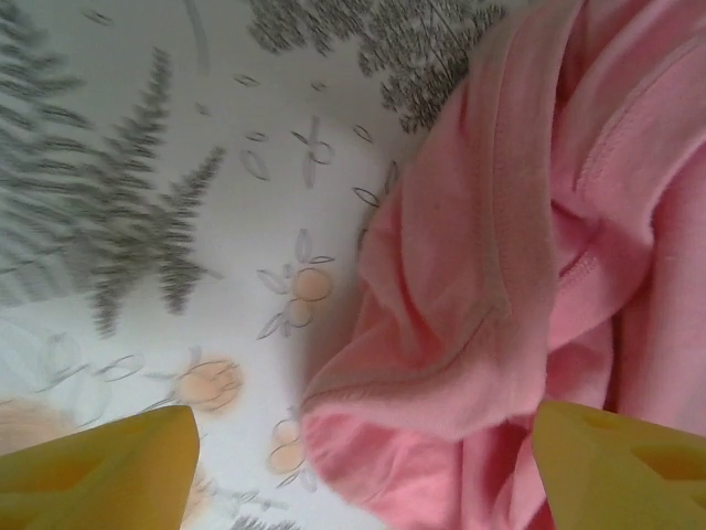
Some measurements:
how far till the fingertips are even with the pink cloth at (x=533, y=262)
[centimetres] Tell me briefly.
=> 3.5 cm from the fingertips.
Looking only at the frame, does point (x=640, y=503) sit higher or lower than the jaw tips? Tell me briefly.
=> Point (x=640, y=503) is lower in the frame.
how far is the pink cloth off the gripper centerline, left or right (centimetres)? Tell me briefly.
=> Something like 4.6 cm to the right.
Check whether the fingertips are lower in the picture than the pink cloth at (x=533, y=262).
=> Yes.
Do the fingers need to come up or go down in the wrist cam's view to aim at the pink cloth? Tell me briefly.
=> Camera frame says up.
